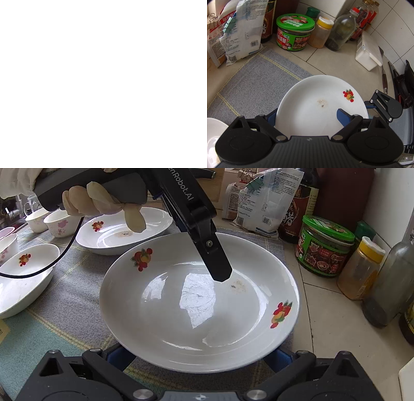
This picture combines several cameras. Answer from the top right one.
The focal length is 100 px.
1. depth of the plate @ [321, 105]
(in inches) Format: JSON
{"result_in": 6.6}
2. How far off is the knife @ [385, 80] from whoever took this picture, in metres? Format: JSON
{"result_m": 0.348}
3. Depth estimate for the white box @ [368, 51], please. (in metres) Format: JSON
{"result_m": 0.279}
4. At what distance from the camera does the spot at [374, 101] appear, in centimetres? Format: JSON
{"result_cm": 17.2}
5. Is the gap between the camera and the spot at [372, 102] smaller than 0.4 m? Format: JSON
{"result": true}
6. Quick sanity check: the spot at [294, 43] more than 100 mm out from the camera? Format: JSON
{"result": true}
